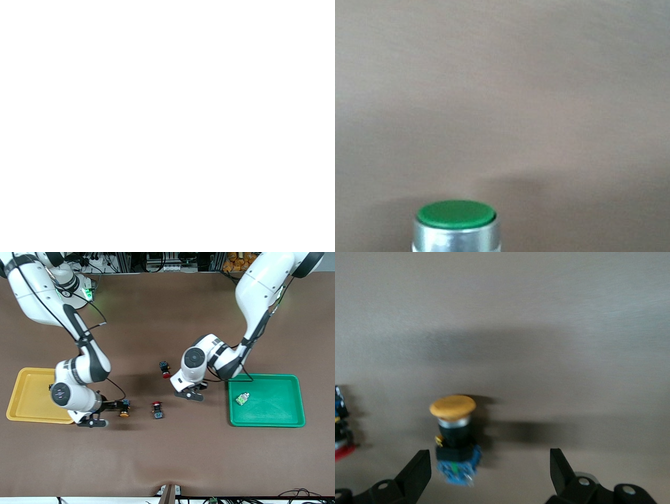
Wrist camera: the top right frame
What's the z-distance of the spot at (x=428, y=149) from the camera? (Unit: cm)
About 17.0 centimeters.
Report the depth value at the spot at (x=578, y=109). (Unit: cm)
Somewhere near 16.7 centimeters.
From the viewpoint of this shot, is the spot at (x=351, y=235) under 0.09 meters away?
no
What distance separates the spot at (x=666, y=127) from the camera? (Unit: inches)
About 6.6 inches.
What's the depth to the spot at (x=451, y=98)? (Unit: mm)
The spot at (x=451, y=98) sits about 167 millimeters away.
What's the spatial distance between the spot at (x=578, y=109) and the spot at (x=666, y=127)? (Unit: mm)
34 millimeters
